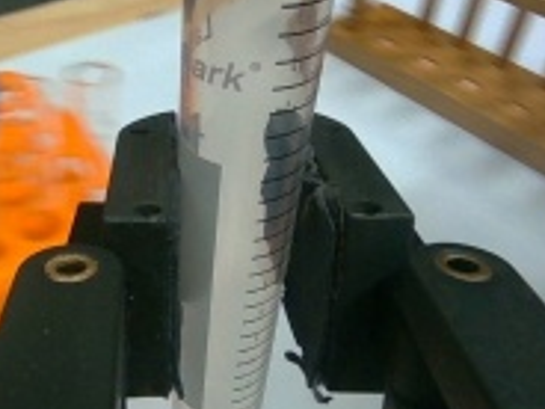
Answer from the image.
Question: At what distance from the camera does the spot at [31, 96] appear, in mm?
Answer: 276mm

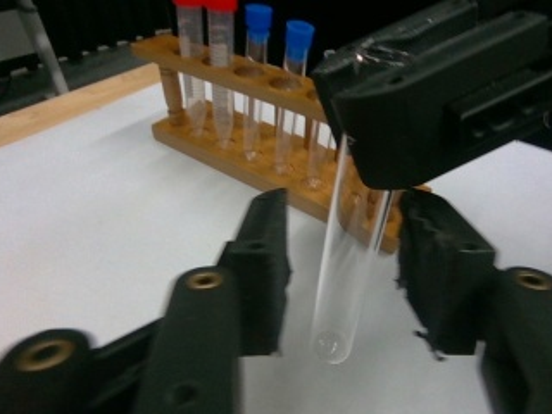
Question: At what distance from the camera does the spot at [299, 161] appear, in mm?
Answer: 303mm

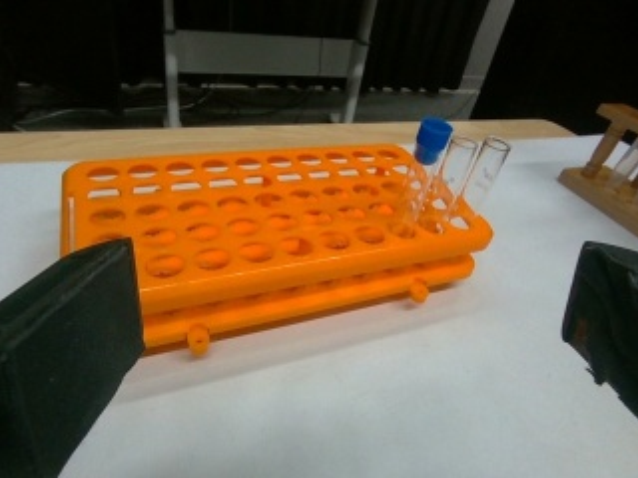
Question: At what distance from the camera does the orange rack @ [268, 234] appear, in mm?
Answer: 236mm

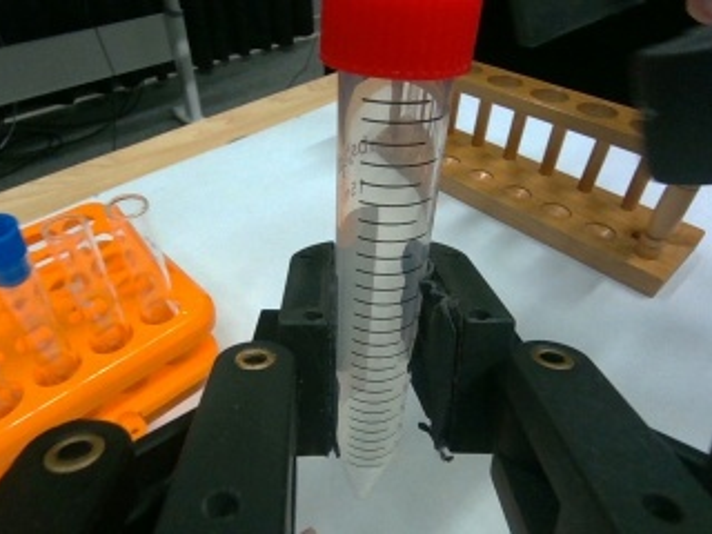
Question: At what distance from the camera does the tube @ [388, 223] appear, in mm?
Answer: 69mm

